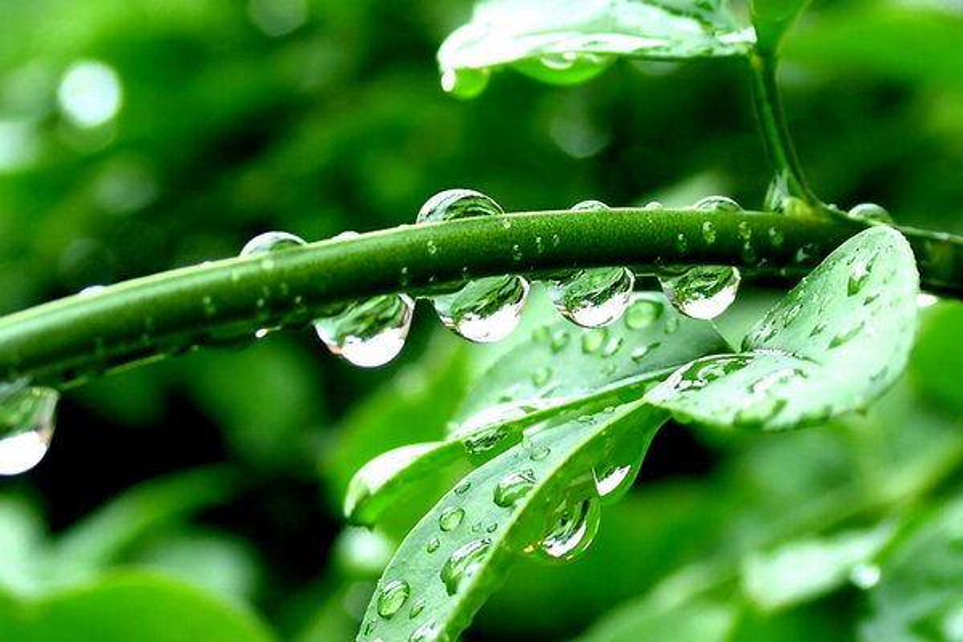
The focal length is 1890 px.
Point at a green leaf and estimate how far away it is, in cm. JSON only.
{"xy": [811, 345], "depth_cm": 9.1}
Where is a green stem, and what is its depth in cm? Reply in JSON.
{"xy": [777, 132], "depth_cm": 10.7}
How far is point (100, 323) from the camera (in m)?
0.08
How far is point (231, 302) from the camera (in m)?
0.09
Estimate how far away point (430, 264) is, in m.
0.09
